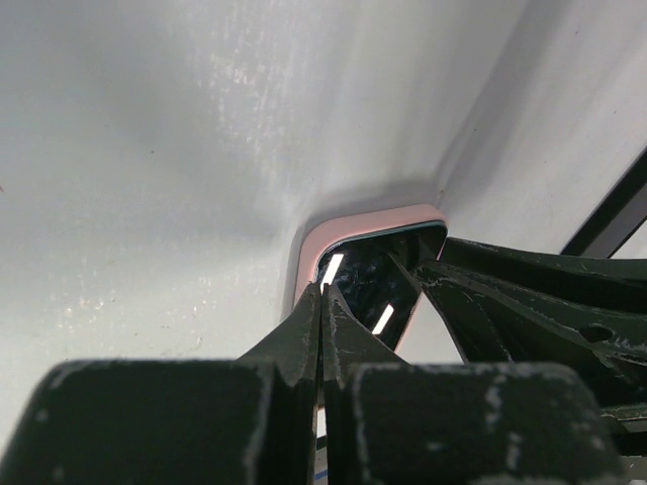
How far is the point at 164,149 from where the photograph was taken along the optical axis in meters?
0.11

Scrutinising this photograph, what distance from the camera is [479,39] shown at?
0.14 metres

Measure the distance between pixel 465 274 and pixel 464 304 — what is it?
0.55 inches

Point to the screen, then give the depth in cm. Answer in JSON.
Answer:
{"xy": [369, 279], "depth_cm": 18.3}

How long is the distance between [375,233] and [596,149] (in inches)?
6.83

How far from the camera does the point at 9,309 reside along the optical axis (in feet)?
0.40

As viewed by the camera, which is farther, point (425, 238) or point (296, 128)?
point (425, 238)

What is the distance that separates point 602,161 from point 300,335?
25.7cm

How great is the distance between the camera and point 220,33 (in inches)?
4.03

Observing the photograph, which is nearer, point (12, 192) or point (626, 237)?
point (12, 192)

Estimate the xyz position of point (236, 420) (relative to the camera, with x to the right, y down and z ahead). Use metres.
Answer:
(-0.007, 0.014, 0.030)

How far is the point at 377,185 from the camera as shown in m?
0.17

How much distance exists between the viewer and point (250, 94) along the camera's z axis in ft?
0.38

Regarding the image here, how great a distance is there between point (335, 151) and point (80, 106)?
0.08 metres

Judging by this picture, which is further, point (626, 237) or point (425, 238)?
point (626, 237)

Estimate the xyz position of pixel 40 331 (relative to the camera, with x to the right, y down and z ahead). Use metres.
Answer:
(-0.098, 0.032, 0.132)

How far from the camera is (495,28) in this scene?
0.14 metres

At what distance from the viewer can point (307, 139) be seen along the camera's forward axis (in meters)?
0.14
